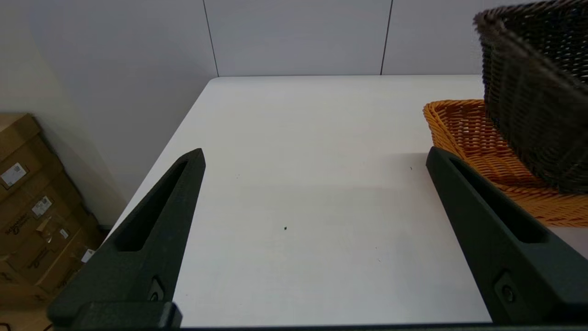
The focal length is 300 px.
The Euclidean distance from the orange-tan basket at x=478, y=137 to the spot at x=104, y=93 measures 85.8 cm.
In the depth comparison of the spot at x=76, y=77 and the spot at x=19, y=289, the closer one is the spot at x=76, y=77.
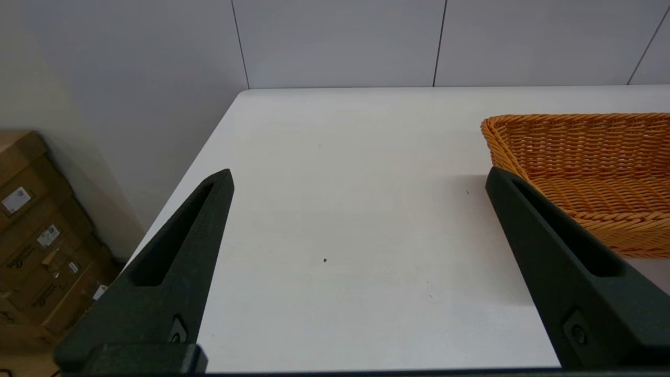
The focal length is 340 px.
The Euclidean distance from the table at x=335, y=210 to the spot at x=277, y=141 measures 19.6 cm.
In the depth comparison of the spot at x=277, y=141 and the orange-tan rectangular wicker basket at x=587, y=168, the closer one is the orange-tan rectangular wicker basket at x=587, y=168.
